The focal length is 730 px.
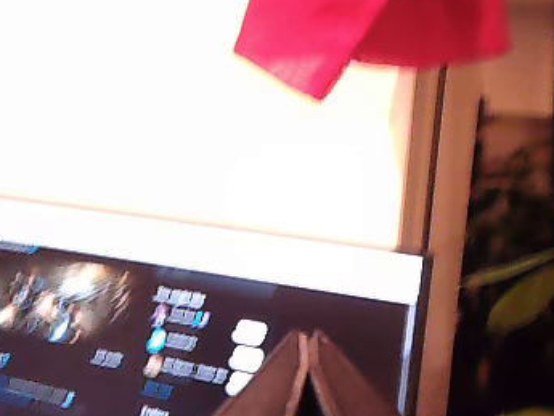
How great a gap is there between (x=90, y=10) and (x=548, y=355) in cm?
44.7

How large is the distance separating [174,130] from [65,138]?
9.8 centimetres

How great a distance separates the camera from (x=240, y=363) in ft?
1.647

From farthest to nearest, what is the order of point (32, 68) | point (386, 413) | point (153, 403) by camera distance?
point (32, 68) > point (153, 403) > point (386, 413)

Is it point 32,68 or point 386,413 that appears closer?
point 386,413

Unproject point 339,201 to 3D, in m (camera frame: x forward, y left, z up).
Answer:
(0.529, -0.046, 0.005)

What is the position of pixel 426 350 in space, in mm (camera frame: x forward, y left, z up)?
(481, -99, -94)

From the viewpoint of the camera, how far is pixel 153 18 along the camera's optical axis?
1.877 feet

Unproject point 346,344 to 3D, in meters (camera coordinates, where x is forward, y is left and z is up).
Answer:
(0.474, -0.045, -0.089)

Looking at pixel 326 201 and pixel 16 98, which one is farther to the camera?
pixel 16 98

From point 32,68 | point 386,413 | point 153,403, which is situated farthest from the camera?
point 32,68

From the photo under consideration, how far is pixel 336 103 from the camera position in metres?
0.528

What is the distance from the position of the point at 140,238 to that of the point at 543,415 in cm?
29.5

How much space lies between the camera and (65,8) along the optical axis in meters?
0.596

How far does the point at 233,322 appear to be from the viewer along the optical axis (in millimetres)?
504

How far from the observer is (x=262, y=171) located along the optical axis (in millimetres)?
550

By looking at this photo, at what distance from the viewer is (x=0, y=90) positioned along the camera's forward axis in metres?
0.619

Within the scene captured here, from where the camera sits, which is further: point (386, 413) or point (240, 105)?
point (240, 105)

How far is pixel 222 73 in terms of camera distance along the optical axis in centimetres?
55.7

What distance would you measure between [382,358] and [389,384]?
16 millimetres

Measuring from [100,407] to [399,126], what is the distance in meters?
0.299

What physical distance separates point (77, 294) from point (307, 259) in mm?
184

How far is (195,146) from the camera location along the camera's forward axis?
567 millimetres
